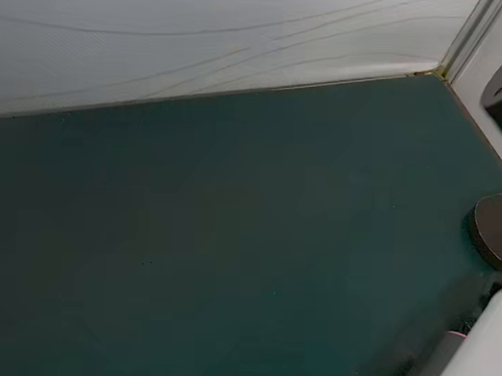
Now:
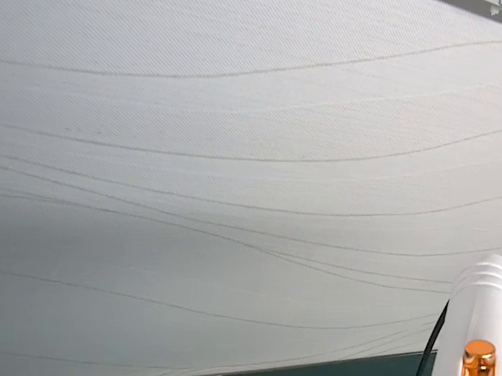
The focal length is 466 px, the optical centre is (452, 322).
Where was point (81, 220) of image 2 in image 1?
out of view
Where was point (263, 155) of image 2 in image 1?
out of view
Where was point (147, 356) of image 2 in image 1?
[186, 42]
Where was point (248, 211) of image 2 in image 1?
out of view
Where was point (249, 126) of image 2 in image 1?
out of view
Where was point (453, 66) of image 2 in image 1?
out of view
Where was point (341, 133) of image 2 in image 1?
out of view
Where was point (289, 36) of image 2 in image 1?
out of view
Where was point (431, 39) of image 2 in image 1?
out of view
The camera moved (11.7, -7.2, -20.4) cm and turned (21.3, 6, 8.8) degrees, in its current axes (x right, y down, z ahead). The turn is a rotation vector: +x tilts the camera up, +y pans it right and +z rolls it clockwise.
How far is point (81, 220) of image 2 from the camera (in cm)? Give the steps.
Same point in image 1: out of view, so can't triangulate
Estimated depth ≈ 46.0 cm
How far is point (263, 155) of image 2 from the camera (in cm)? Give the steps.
Same point in image 1: out of view, so can't triangulate
Estimated depth ≈ 50.8 cm
